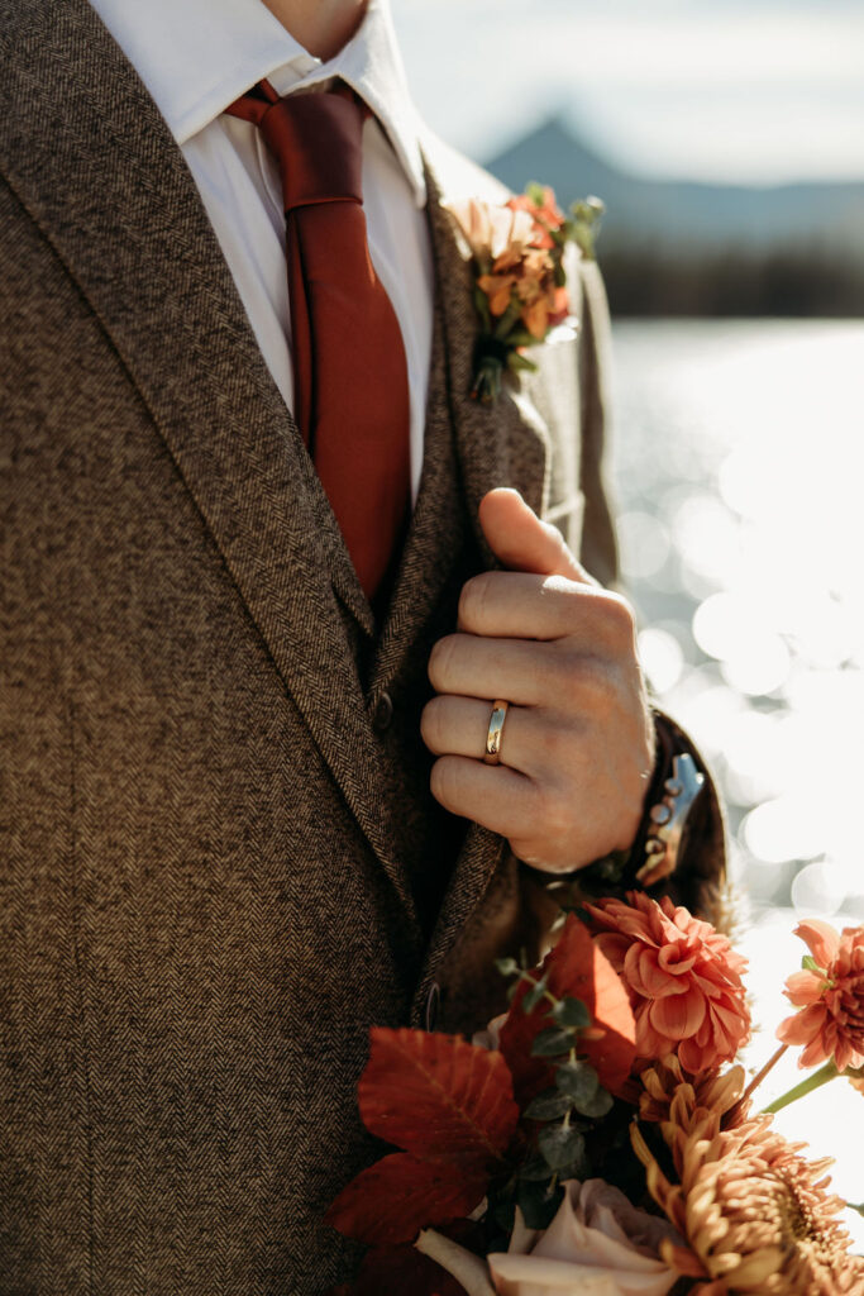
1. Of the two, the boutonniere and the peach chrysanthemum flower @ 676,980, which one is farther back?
the boutonniere
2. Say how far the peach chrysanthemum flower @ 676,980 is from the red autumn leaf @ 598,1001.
3.6 centimetres
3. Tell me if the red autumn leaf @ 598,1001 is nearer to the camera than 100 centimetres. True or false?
true
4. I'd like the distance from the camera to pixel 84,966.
62.1 centimetres
